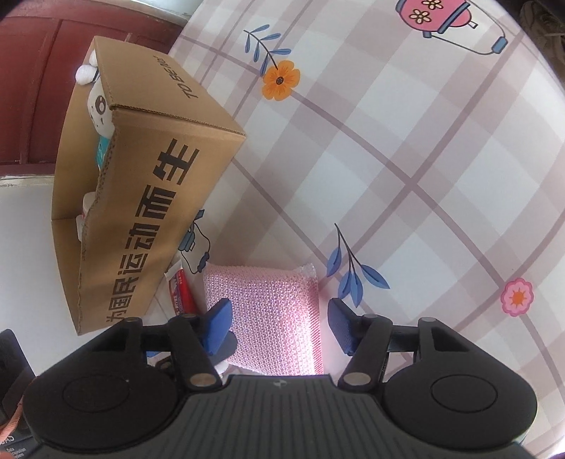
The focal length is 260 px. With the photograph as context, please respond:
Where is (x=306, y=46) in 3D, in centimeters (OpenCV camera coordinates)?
(1.7, -12.9, 14.0)

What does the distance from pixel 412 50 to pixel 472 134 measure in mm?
57

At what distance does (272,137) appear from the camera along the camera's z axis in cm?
16.5

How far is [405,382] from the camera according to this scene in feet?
0.173

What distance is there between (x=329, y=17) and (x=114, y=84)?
5.69 inches

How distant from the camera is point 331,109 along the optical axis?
0.449 feet

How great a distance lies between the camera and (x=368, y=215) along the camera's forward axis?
0.436 ft

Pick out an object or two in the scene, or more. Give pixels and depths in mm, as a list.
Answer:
- table (405, 159): 116 mm

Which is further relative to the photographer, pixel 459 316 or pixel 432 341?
pixel 459 316

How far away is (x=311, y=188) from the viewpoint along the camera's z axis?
15.2cm

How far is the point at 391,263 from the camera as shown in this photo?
12.6 centimetres

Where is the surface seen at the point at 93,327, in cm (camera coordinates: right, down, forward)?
(-23.4, 10.7, 25.7)

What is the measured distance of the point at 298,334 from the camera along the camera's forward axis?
0.517 feet

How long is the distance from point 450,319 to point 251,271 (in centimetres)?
12.2

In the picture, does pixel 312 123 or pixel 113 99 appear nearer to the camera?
pixel 113 99

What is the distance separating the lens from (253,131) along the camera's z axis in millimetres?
175

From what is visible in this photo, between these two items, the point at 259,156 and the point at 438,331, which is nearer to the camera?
the point at 438,331

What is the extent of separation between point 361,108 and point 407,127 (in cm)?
2.8
